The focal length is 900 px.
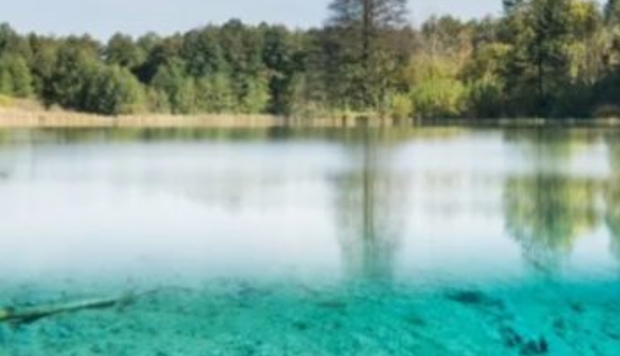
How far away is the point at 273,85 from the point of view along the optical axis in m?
74.0

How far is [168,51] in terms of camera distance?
77974 mm

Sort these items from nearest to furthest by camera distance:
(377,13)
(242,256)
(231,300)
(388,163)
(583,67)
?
(231,300), (242,256), (388,163), (583,67), (377,13)

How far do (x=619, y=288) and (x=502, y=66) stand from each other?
43.1 m

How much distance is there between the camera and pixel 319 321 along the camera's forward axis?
6.11 meters

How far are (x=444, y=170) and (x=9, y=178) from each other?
733 cm

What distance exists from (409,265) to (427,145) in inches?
680

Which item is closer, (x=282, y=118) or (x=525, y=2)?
(x=525, y=2)

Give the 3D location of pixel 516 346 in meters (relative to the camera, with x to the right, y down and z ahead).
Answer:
(1.35, 1.09, 5.76)

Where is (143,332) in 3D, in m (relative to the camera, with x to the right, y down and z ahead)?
(-1.04, 0.98, 5.88)

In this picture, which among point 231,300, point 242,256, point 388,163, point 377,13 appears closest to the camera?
point 231,300

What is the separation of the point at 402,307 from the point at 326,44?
173 feet

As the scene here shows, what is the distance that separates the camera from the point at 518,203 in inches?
452

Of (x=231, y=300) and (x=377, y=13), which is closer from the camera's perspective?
(x=231, y=300)

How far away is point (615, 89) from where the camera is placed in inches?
1624

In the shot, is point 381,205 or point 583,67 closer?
point 381,205

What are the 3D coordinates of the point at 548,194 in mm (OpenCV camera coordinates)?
(3328, 237, 12244)

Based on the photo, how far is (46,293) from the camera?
265 inches

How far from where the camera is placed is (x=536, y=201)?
1162cm

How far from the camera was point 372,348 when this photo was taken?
18.4 feet

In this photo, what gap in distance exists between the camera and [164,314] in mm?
6243

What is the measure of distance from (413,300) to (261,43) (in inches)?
2785

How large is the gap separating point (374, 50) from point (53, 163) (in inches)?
1612
